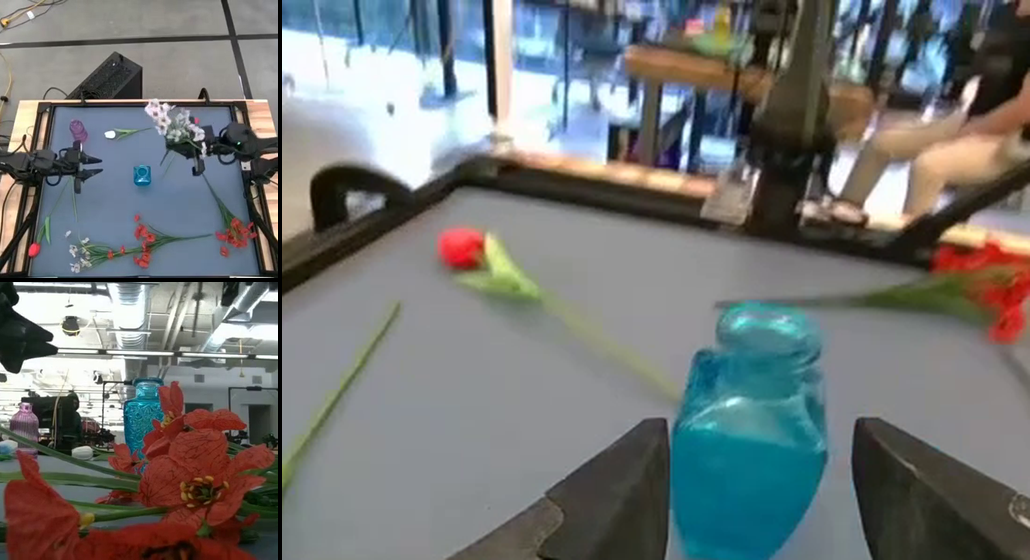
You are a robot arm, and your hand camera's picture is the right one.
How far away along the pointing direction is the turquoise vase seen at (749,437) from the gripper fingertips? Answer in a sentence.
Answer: Moving straight along its axis, the tool tip reaches the level of the turquoise vase seen at (749,437) after 12.8 cm.
